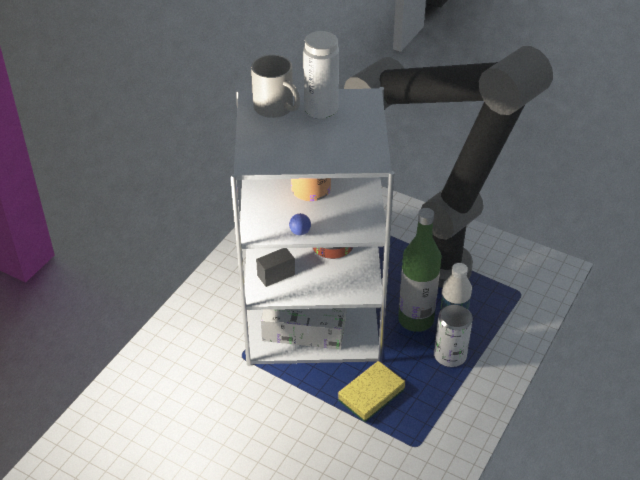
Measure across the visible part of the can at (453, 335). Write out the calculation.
Actual span: about 6.4 cm
Edges: (437, 333), (469, 338)
Span in the image = sqrt((469 - 437)^2 + (338 - 333)^2) = 32 px
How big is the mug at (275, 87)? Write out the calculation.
Actual span: about 11.1 cm
Edges: (273, 55), (277, 116)
Span in the image = sqrt((277 - 273)^2 + (116 - 55)^2) = 61 px
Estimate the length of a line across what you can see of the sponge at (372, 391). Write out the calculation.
Actual span: about 7.8 cm
Edges: (359, 376), (383, 405)
Span in the image = sqrt((383 - 359)^2 + (405 - 376)^2) = 38 px
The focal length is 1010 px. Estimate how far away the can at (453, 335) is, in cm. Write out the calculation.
Depth = focal length * actual span / span in the image = 1010 * 6.4 / 32 = 202.0 cm
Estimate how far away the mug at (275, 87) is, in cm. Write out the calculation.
Depth = focal length * actual span / span in the image = 1010 * 11.1 / 61 = 183.8 cm
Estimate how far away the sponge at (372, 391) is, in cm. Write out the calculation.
Depth = focal length * actual span / span in the image = 1010 * 7.8 / 38 = 207.3 cm
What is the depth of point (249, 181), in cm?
194.1
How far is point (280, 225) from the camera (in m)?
1.853
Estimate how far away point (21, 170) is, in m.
3.195
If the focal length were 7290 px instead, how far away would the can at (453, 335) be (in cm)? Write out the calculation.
Depth = focal length * actual span / span in the image = 7290 * 6.4 / 32 = 1458.0 cm
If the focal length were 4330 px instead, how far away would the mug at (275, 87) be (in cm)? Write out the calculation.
Depth = focal length * actual span / span in the image = 4330 * 11.1 / 61 = 787.9 cm
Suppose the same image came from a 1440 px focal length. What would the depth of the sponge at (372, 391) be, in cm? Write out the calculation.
Depth = focal length * actual span / span in the image = 1440 * 7.8 / 38 = 295.6 cm
